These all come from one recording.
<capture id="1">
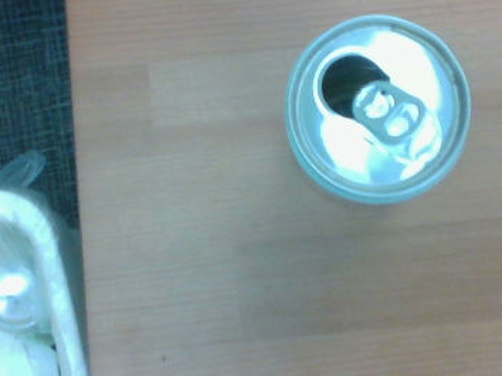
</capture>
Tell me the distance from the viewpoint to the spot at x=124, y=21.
The camera is 41.1 centimeters from the spot at x=124, y=21.
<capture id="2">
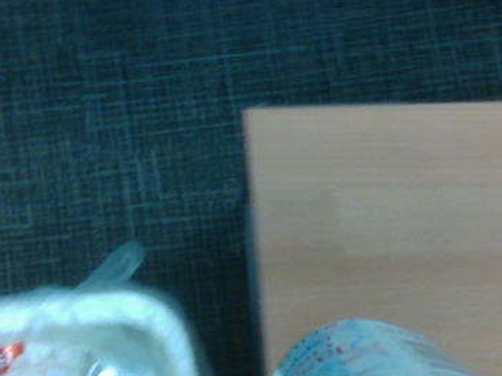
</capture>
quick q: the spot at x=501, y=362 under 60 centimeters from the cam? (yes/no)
Yes
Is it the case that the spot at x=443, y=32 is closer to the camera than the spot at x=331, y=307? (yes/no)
No
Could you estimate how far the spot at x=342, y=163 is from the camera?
Depth: 38.3 centimeters.
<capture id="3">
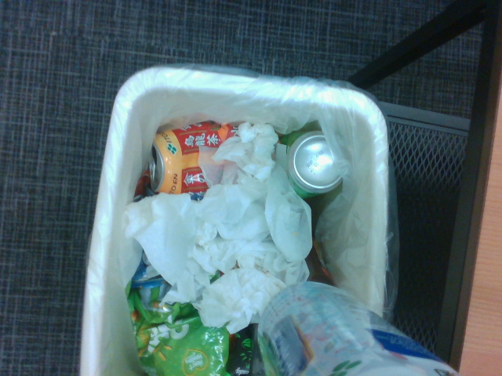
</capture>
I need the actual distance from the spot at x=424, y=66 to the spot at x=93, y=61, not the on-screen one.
I get 57.3 centimeters.
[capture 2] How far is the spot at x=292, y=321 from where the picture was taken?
The camera is 38.0 centimeters from the spot at x=292, y=321.
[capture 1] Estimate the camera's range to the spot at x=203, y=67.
Roughly 40.8 centimeters from the viewpoint.
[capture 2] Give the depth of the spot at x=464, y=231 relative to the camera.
Its depth is about 38.5 centimeters.
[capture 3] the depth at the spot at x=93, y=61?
It's roughly 76.1 centimeters from the lens.
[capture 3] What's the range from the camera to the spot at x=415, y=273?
It's roughly 83.1 centimeters from the lens.
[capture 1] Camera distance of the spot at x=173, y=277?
It's 39.9 centimeters away.
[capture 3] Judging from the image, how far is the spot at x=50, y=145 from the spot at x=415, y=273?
Close to 64.4 centimeters.
